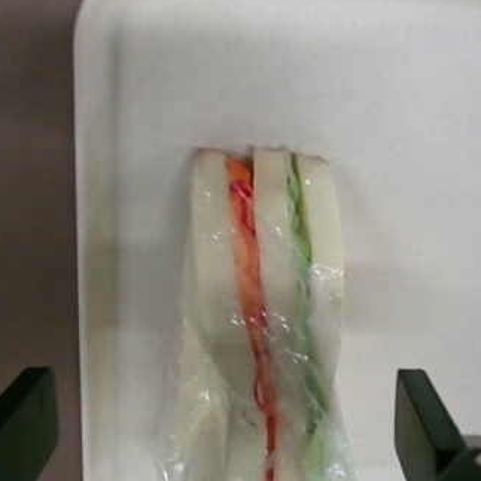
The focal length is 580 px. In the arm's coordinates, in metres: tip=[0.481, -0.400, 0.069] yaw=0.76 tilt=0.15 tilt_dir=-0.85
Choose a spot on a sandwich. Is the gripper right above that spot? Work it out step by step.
Sandwich: at (262, 341)
Spot straight below the gripper: (235, 337)
Error right in the image ≈ 0.009 m
Error up in the image ≈ -0.003 m
Image right, in the arm's axes = (cos(yaw), sin(yaw)) = (cos(0.76), sin(0.76)) = (0.725, 0.689)
Image up, in the arm's axes = (-sin(yaw), cos(yaw)) = (-0.689, 0.725)
Move = error right · image right + error up · image up = 0.009 · (0.725, 0.689) + (-0.003) · (-0.689, 0.725) = (0.009, 0.004) m
New position = tip + move = (0.481, -0.400) + (0.009, 0.004) = (0.490, -0.396) m
Distance to move = √(0.009² + 0.004²) = 0.010 m
Lined up (within 0.02 m)? 0.010 < 0.02, so yes
